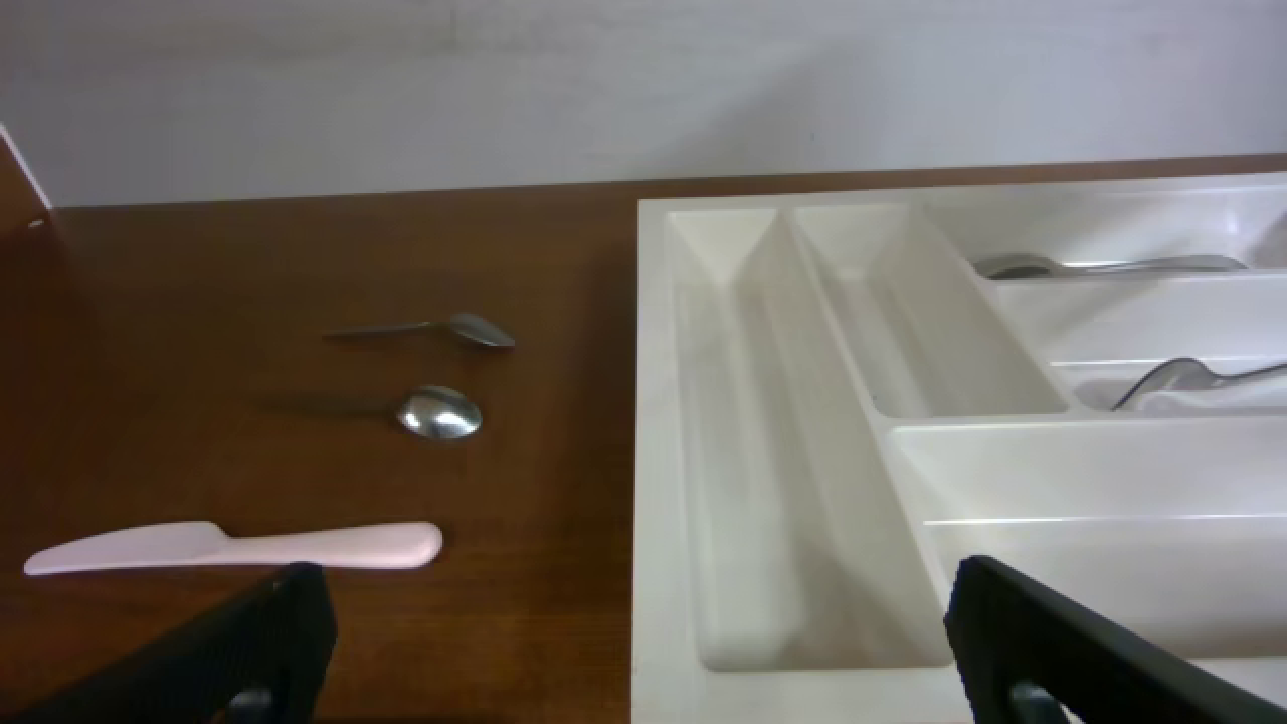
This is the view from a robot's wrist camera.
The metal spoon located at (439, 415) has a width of 0.03m.
